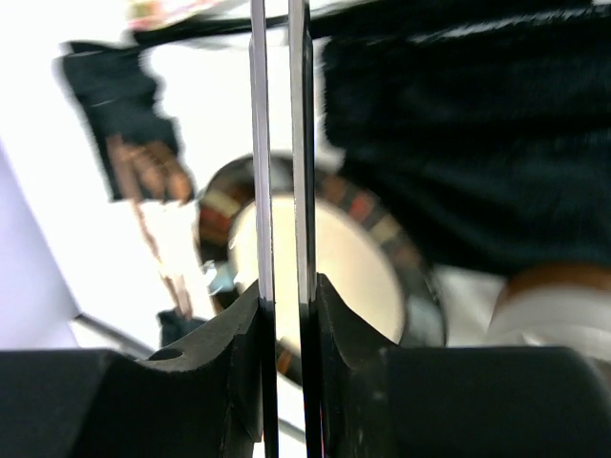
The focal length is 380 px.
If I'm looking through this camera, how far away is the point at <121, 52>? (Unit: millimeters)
Roughly 307mm
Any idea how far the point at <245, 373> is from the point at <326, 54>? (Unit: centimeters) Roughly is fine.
Roughly 19cm
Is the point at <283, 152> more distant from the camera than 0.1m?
Yes
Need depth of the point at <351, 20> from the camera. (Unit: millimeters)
Roughly 200mm
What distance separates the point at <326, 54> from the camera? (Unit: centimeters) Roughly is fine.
Roughly 21cm
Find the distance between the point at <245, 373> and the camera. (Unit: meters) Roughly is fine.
Roughly 0.07m
